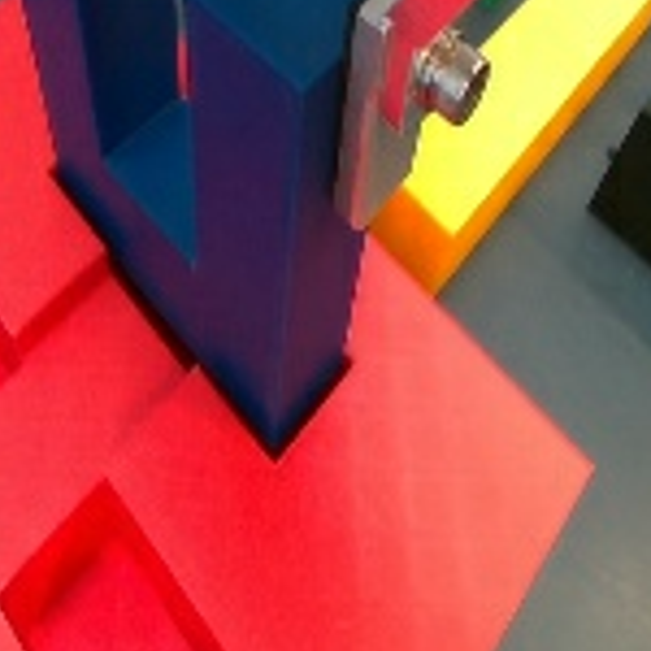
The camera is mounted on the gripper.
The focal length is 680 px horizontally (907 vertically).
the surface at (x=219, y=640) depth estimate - 16.6 centimetres
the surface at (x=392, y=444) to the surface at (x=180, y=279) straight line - 6.8 centimetres
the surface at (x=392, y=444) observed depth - 19.2 centimetres
